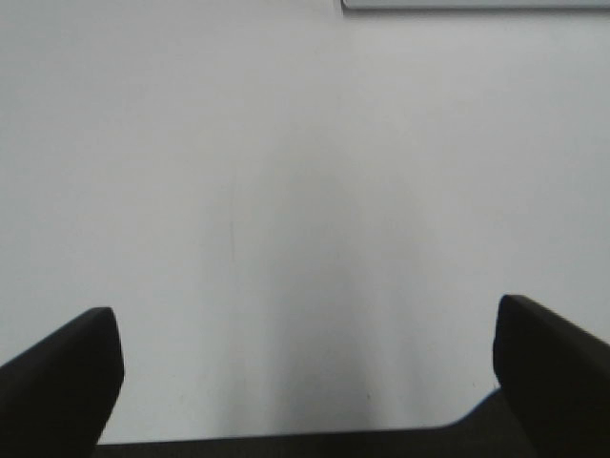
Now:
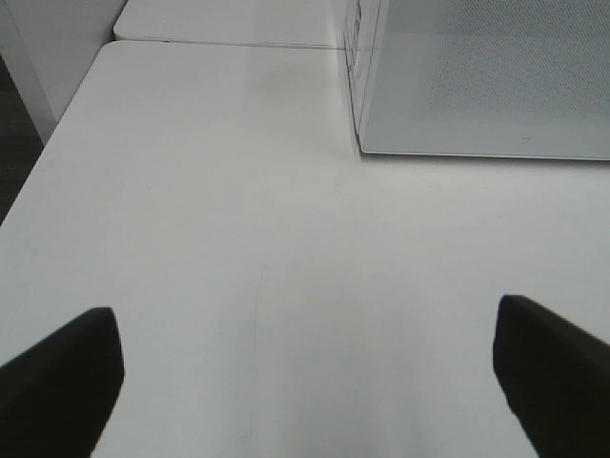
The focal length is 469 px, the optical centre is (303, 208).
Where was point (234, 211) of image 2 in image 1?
[192, 89]
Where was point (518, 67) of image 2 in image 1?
out of view
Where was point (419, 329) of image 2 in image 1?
[409, 220]
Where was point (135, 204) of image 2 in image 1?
[69, 85]
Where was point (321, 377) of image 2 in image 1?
[303, 279]
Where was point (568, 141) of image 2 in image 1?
out of view
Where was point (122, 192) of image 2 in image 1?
[50, 69]
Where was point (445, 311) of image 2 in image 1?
[438, 198]
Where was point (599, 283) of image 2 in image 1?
[609, 155]
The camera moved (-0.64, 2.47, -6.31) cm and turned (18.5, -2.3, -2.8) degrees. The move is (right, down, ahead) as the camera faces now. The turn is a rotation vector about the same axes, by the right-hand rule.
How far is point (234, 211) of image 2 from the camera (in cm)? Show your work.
Match in image 1: (192, 89)
Lens distortion: small
With the camera's turn undone = (192, 89) rotated by (-18.5, 2.3, 2.8) degrees = (217, 239)
Parallax in y = 239 − 211 = 28 px
Pixels from centre = 239 − 208 = 31 px
Depth = (focal length × move down − pixels from centre × move ahead) / parallax = (469 × 2.47 − 31 × (-6.31)) / 28 = (1158.43 − (-195.61)) / 28 = 1354.04 / 28 = 48.4 cm
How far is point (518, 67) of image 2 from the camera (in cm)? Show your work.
Match in image 1: out of view, so can't triangulate
Estimated depth ≈ 44.6 cm
